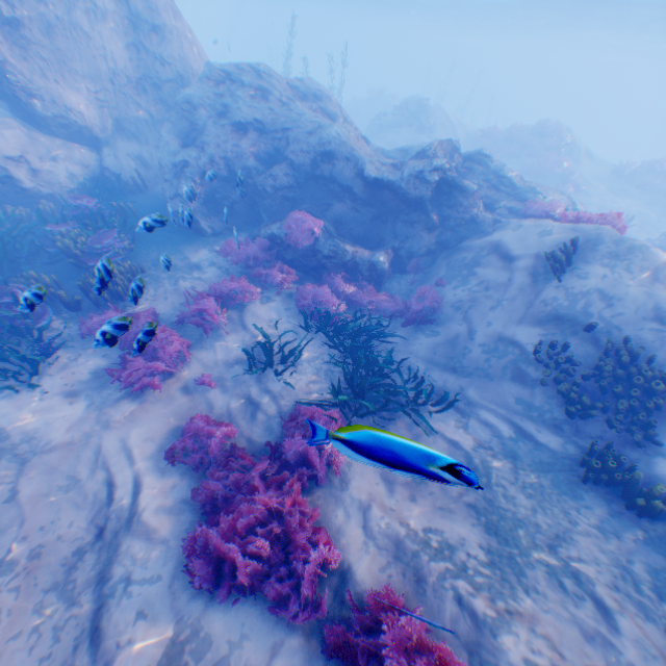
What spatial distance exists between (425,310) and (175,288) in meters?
7.32

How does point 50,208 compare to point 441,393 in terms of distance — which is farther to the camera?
point 50,208

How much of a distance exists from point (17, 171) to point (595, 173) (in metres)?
33.8

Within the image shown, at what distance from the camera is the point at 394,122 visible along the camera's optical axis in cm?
2784

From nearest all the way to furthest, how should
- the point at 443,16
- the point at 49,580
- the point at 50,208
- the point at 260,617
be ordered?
the point at 260,617
the point at 49,580
the point at 50,208
the point at 443,16

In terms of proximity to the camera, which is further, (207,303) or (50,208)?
(50,208)

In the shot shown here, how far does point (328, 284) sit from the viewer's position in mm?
10266

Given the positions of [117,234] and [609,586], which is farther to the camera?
[117,234]

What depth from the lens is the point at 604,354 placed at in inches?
291

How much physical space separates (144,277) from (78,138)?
7.27 meters

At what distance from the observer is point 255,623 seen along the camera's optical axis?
13.4 ft

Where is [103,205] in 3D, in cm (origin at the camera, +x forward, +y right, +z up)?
(1190, -820, 455)

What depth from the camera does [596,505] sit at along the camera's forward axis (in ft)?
19.1

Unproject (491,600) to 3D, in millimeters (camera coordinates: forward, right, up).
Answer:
(4367, 2081, -3514)

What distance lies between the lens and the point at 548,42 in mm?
52656

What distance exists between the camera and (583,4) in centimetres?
2992

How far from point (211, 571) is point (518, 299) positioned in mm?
8915

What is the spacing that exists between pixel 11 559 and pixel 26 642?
4.12 ft

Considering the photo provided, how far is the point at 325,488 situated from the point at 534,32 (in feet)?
219

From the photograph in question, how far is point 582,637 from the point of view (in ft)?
13.3

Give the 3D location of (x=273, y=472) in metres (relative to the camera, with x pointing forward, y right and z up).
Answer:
(5.81, -1.04, -2.44)

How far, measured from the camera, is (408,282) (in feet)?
37.1

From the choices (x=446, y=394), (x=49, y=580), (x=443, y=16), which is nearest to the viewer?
(x=49, y=580)
